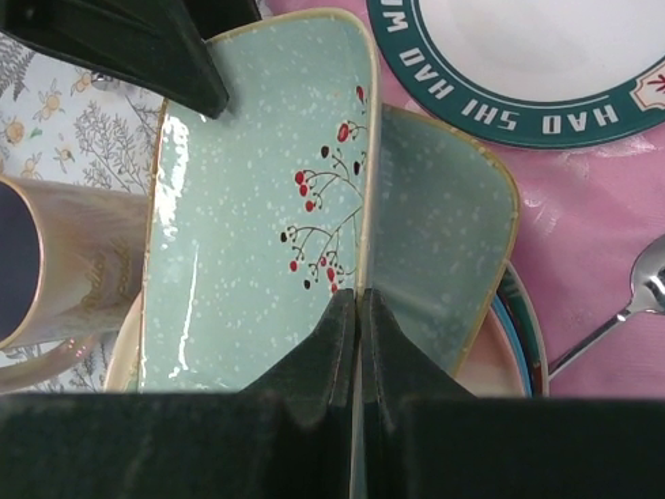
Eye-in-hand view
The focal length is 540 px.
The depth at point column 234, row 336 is 0.220 m.
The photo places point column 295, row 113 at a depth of 0.192 m.
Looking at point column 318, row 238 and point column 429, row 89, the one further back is point column 429, row 89.
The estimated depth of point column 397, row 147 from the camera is 0.218 m.
